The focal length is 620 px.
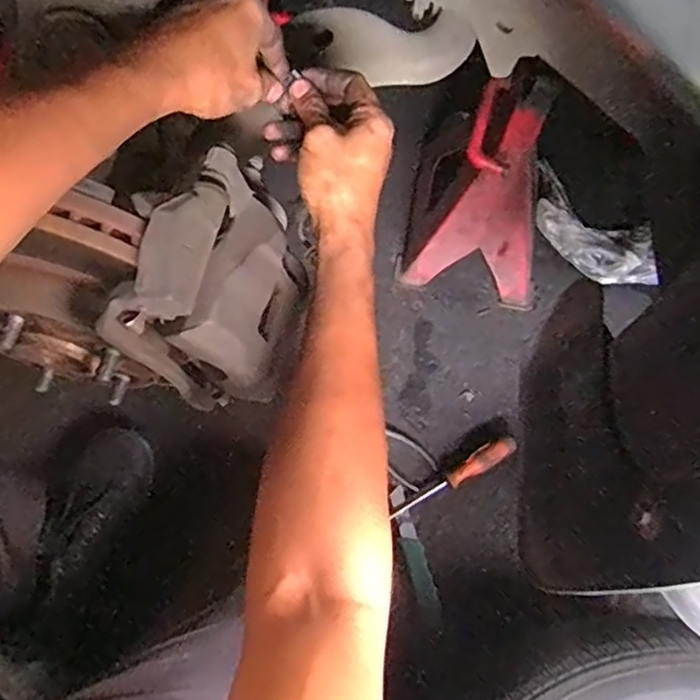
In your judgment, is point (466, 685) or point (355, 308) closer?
point (355, 308)

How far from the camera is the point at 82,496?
729 mm

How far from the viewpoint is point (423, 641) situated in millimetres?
685

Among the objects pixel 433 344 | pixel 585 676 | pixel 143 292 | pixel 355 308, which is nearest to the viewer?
pixel 143 292

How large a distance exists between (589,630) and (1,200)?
0.60 m

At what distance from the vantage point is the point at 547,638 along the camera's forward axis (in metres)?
0.60

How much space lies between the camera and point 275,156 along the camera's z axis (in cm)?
49.0

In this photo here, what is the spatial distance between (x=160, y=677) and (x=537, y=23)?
633mm

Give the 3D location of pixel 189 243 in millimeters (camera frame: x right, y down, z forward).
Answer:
(-100, -66, 388)

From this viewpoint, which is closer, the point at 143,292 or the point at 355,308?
the point at 143,292

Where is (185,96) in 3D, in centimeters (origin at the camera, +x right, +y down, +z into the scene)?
(-9.9, -15.2, 37.3)

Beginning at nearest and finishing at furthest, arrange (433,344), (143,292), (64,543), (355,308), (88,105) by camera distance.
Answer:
1. (88,105)
2. (143,292)
3. (355,308)
4. (64,543)
5. (433,344)

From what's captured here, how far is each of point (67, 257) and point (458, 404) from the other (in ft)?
1.92

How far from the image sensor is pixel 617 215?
0.98m

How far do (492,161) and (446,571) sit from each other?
18.95 inches

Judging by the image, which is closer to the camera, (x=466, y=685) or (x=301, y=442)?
(x=301, y=442)

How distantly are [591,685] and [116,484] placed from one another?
0.55m

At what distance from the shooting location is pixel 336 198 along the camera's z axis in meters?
0.44

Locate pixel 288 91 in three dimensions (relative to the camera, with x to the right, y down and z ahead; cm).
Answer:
(-4.9, -20.5, 49.3)

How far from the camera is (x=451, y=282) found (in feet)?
3.07

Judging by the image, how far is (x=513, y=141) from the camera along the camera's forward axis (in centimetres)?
72.0

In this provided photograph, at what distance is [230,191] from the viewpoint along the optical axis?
43.1cm

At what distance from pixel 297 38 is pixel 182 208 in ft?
1.15
